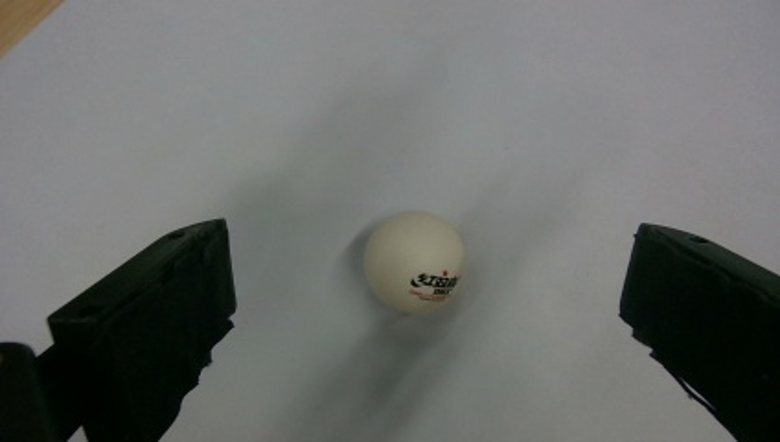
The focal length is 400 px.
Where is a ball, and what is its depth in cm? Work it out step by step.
Location: (414, 262)
Edges: (363, 262), (464, 262)
Span in the image = 464 − 363 = 101 px
True span ≈ 3.8 cm
Distance = focal length × true span / span in the image = 400 × 3.8 / 101 = 15.0 cm
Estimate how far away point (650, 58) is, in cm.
19.7
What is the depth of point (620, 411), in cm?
16.2
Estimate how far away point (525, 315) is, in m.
0.172
